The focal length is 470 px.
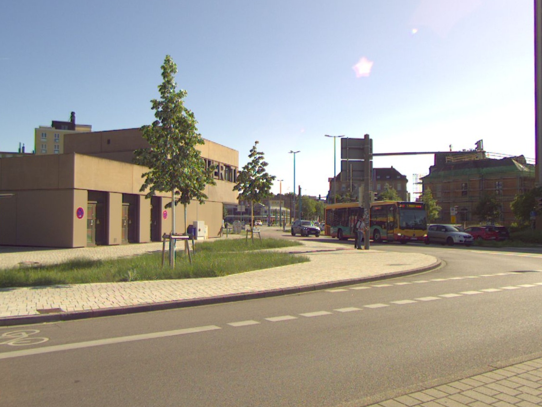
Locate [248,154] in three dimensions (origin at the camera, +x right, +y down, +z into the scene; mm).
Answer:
(-1338, -2710, 27109)

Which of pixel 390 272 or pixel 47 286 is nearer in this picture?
pixel 47 286

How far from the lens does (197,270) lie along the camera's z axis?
12.3 m

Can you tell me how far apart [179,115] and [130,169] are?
14.8 meters

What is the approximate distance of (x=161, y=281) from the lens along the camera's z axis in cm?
1047

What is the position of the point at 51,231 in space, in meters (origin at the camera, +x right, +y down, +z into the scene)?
(-11.06, 1.36, 22.71)

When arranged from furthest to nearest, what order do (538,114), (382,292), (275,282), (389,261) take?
(538,114), (389,261), (275,282), (382,292)

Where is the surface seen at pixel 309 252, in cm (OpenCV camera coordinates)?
(158, 202, 2030)

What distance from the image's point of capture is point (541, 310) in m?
7.79

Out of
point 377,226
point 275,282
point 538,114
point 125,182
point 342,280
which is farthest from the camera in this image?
point 538,114

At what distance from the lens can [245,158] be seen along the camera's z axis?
2712cm

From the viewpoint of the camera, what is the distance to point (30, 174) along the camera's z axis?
23.2m

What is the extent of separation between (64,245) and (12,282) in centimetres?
1222

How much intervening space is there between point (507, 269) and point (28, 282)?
41.9ft

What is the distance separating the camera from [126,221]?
27379 mm

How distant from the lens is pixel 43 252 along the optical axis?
18911 millimetres

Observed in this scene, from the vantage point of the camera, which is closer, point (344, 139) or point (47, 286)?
point (47, 286)

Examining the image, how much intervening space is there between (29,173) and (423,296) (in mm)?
20976

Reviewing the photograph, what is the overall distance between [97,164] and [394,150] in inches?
656

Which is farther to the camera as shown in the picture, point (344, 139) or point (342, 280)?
point (344, 139)

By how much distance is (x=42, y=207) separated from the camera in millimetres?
22875

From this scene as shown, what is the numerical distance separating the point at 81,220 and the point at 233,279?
15.2 metres

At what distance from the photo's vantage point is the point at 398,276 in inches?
488
